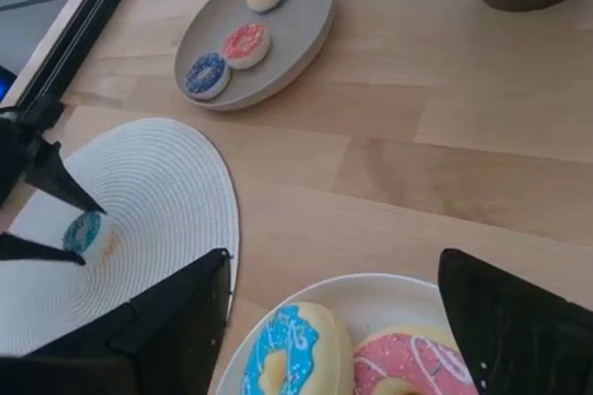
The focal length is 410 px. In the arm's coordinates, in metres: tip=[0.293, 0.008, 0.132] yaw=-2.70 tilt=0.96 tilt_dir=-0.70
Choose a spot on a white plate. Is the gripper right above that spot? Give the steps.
White plate: pixel (379, 301)
Spot straight below the gripper: (463, 340)
Gap right in the picture ~ -0.040 m
Gap up in the picture ~ 0.022 m
Picture right, in the arm's axes = (cos(yaw), sin(yaw)) = (cos(-2.70), sin(-2.70)) = (-0.904, -0.427)
Picture up, in the arm's axes = (-sin(yaw), cos(yaw)) = (0.427, -0.904)
Move = gap right * picture right + gap up * picture up = -0.040 * (-0.904, -0.427) + 0.022 * (0.427, -0.904) = (0.046, -0.003) m
Goal = tip + move = (0.293, 0.008) + (0.046, -0.003) = (0.339, 0.005) m
Distance to move = sqrt(0.046**2 + (-0.003)**2) = 0.046 m
Lined up (within 0.02 m)? 0.046 >= 0.02, so no
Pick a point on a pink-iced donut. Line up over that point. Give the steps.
Pink-iced donut: pixel (246, 46)
Spot straight below the gripper: (463, 340)
Gap right in the picture ~ -0.151 m
Gap up in the picture ~ 0.276 m
Picture right, in the arm's axes = (cos(yaw), sin(yaw)) = (cos(-2.70), sin(-2.70)) = (-0.904, -0.427)
Picture up, in the arm's axes = (-sin(yaw), cos(yaw)) = (0.427, -0.904)
Move = gap right * picture right + gap up * picture up = -0.151 * (-0.904, -0.427) + 0.276 * (0.427, -0.904) = (0.254, -0.185) m
Goal = tip + move = (0.293, 0.008) + (0.254, -0.185) = (0.547, -0.177) m
Distance to move = sqrt(0.254**2 + (-0.185)**2) = 0.314 m
Lined up to begin with (within 0.02 m)? 0.314 >= 0.02, so no
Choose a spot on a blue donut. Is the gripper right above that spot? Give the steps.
Blue donut: pixel (210, 66)
Spot straight below the gripper: (463, 340)
Gap right in the picture ~ -0.196 m
Gap up in the picture ~ 0.272 m
Picture right, in the arm's axes = (cos(yaw), sin(yaw)) = (cos(-2.70), sin(-2.70)) = (-0.904, -0.427)
Picture up, in the arm's axes = (-sin(yaw), cos(yaw)) = (0.427, -0.904)
Move = gap right * picture right + gap up * picture up = -0.196 * (-0.904, -0.427) + 0.272 * (0.427, -0.904) = (0.293, -0.162) m
Goal = tip + move = (0.293, 0.008) + (0.293, -0.162) = (0.586, -0.154) m
Distance to move = sqrt(0.293**2 + (-0.162)**2) = 0.335 m
Lined up (within 0.02 m)? 0.335 >= 0.02, so no
